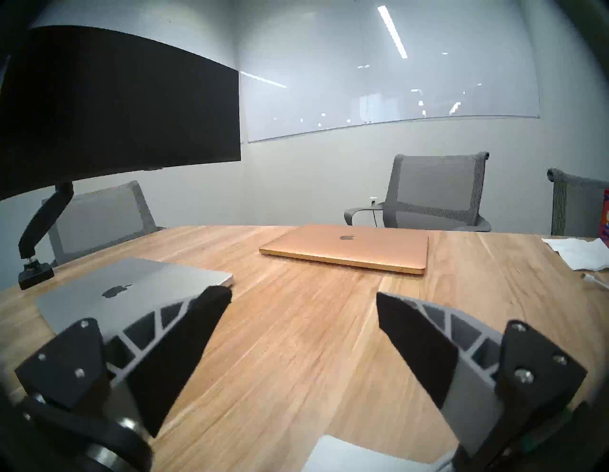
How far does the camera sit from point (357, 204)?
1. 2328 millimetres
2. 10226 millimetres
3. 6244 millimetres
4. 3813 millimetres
1
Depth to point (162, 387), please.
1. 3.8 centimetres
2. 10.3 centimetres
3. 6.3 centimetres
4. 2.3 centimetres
3
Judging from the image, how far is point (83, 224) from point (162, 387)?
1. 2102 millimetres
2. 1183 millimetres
2
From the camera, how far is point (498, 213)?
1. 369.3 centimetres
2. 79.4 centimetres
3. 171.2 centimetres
3
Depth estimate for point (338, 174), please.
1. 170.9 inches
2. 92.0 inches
2
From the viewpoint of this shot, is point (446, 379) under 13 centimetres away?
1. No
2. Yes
2
